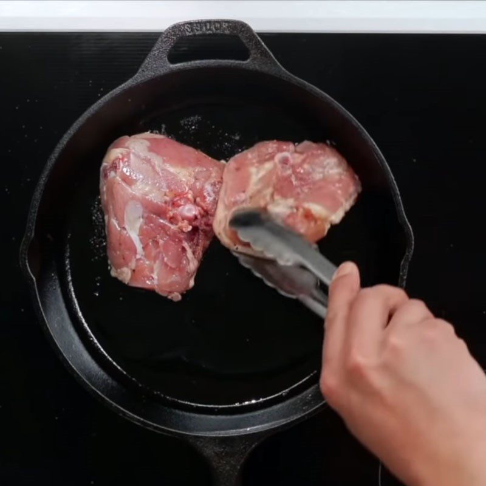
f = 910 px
The depth of the skillet handle at x=206, y=28 is 645 mm.
The depth of the metal tongs at x=283, y=259 is 617 mm.
The depth of the chicken meat at x=158, y=211 is 676 mm.
